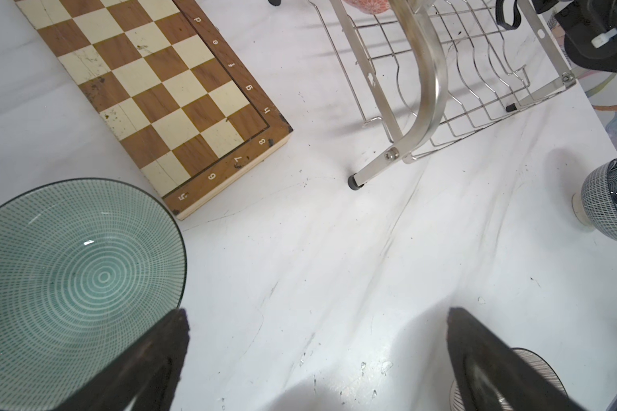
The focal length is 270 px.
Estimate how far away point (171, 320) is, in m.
0.09
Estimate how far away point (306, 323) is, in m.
0.24
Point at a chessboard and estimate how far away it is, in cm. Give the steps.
Location: (190, 115)
Endpoints: (80, 90), (195, 2)
Size in pixels = √((195 − 80)² + (90 − 2)²) = 145 px
Actual size ≈ 12.2 cm
Depth = focal length × actual size / size in pixels = 270 × 12.2 / 145 = 22.7 cm
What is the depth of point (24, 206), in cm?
15.5
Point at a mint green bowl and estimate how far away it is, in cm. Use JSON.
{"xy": [65, 273], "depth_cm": 18.3}
